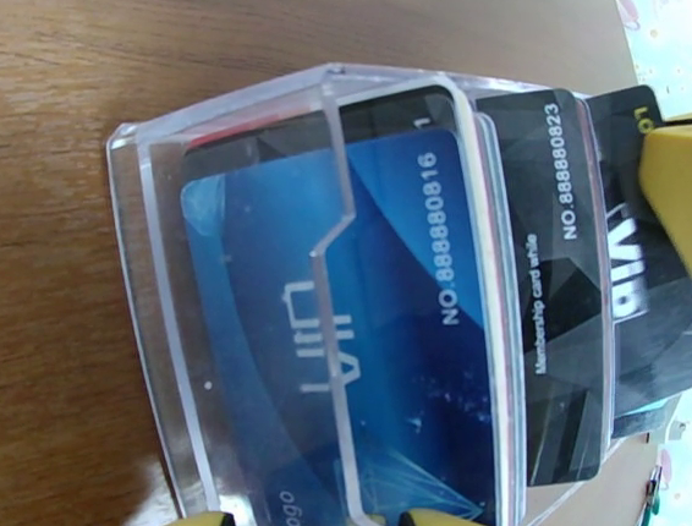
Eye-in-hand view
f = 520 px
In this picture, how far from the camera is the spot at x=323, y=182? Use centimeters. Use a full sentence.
From the lens, the spot at x=323, y=182 is about 7.5 cm away.
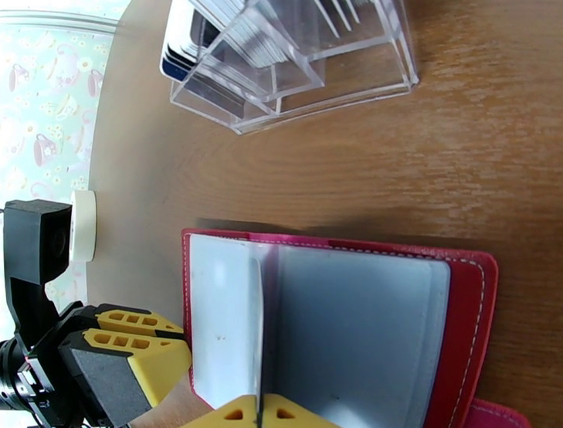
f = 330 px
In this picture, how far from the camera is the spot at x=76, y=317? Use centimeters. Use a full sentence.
From the lens, the spot at x=76, y=317 is about 15.7 cm away.
